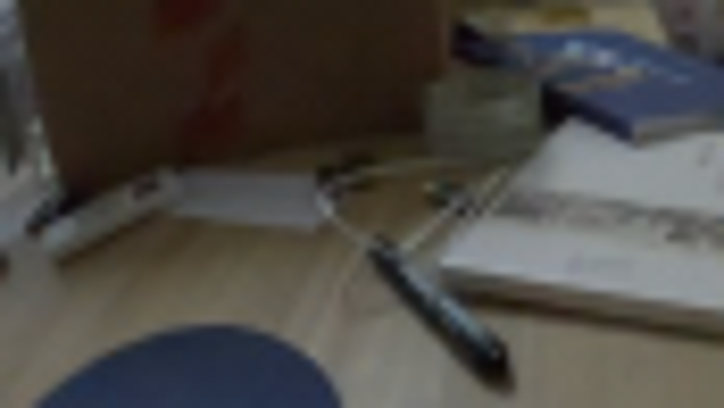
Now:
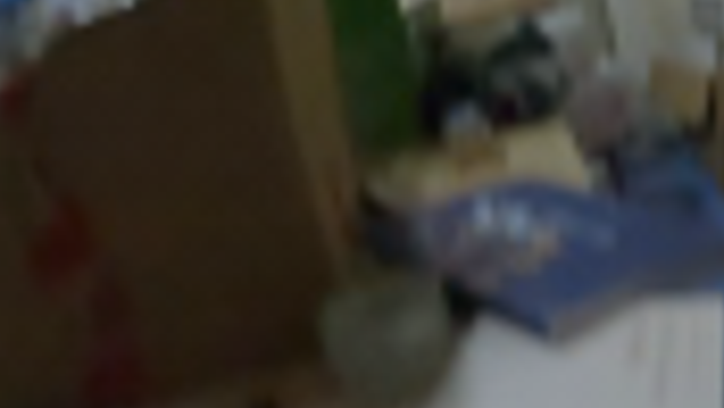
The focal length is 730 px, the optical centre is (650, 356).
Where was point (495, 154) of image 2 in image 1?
[582, 12]
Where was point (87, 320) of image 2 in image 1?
[198, 69]
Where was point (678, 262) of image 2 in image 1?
out of view
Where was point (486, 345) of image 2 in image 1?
[573, 137]
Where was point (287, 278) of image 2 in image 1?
[397, 58]
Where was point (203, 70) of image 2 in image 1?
out of view
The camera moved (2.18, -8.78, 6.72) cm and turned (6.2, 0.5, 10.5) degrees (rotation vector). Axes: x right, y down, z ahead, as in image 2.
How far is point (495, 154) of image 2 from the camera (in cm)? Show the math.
Match in image 1: (582, 12)
Lens distortion: too large to triangulate
Estimated depth ≈ 90.2 cm
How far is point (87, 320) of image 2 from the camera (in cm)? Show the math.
Match in image 1: (198, 69)
Lens distortion: too large to triangulate
Estimated depth ≈ 44.6 cm
